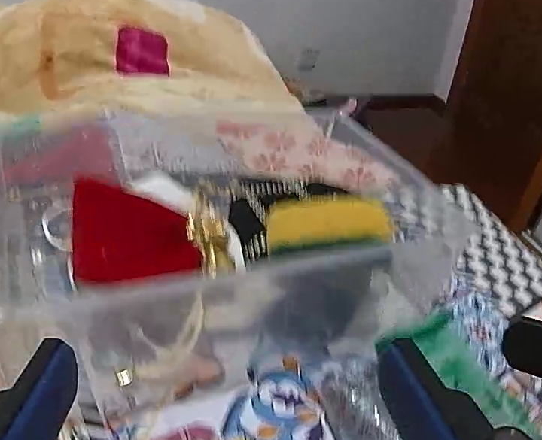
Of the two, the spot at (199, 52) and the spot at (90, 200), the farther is the spot at (199, 52).
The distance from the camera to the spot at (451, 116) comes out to 88.2 inches.
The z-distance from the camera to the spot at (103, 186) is 9.3 inches.
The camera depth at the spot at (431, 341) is 7.8 inches.
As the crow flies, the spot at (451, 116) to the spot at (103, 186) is 91.0 inches.
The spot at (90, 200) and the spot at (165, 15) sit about 22.6 inches from each other.
